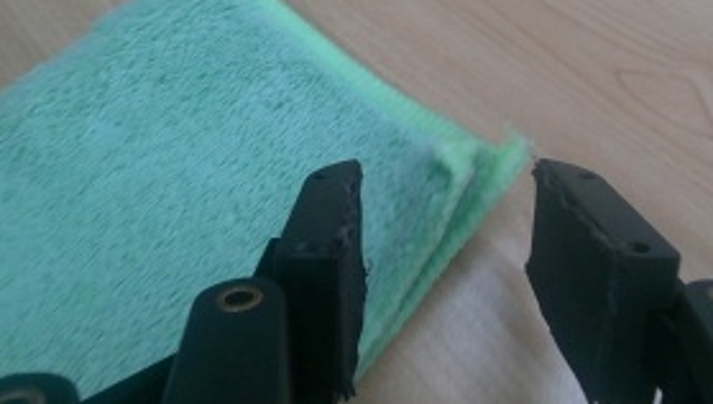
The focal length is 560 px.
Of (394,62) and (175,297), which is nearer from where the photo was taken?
(175,297)

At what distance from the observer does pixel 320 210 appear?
0.082 meters

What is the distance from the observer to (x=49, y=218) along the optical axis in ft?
0.419

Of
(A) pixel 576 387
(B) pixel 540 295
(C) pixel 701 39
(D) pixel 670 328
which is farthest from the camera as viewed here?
(C) pixel 701 39

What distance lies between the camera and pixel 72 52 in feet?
0.503

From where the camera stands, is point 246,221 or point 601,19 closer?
point 246,221

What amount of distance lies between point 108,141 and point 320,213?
3.22 inches

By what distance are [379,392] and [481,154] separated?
5.7cm

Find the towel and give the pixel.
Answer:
(474, 167)

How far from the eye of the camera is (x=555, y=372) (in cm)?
12.0

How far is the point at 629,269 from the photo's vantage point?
0.069 m

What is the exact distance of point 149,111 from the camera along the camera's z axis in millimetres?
144

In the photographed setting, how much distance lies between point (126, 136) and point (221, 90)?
0.083 feet

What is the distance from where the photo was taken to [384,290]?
10.5cm

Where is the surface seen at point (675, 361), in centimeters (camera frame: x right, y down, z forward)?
(4.0, 2.0, 6.8)

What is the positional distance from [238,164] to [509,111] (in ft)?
0.237

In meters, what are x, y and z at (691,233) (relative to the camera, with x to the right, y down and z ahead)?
(0.080, 0.008, 0.128)

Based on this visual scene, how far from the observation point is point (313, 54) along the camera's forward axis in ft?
0.485
